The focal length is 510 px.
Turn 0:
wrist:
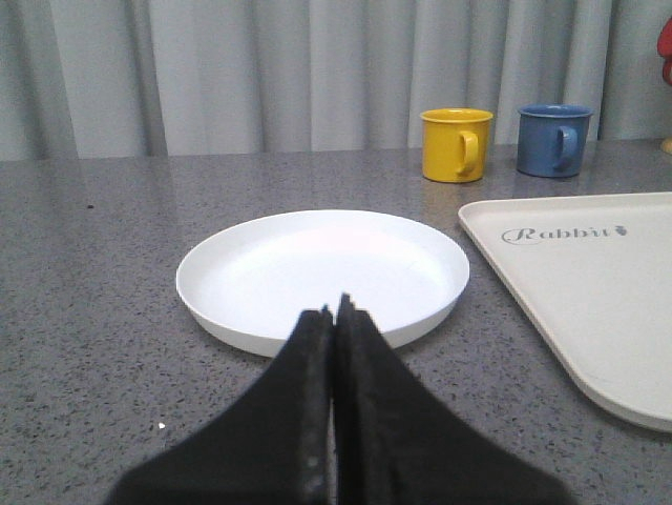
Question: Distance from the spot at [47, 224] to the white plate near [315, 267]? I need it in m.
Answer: 0.266

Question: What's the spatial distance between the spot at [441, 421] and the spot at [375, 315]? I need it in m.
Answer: 0.230

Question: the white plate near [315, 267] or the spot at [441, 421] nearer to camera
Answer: spot at [441, 421]

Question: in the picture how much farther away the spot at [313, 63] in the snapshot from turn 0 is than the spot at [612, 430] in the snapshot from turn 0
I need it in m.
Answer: 0.454

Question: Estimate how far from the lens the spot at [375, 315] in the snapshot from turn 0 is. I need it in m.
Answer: 0.302

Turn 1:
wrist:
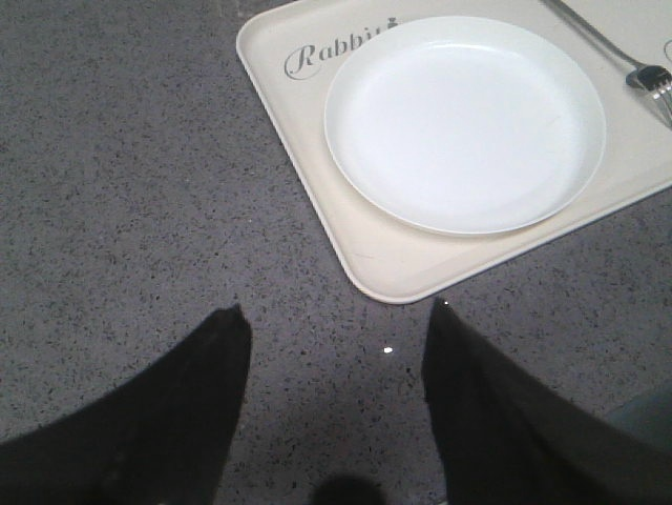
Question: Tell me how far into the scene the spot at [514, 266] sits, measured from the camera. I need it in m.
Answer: 0.312

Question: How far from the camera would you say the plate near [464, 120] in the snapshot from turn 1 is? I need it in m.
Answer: 0.364

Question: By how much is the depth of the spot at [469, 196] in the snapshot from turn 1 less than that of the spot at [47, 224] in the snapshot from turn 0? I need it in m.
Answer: 0.133

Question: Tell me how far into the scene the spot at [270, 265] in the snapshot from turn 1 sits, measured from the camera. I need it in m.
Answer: 0.321

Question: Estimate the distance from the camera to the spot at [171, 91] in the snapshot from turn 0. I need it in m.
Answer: 0.662

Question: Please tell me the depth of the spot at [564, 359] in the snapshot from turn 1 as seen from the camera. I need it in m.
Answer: 0.284

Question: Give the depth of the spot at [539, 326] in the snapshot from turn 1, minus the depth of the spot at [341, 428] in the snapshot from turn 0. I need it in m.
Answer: 0.199

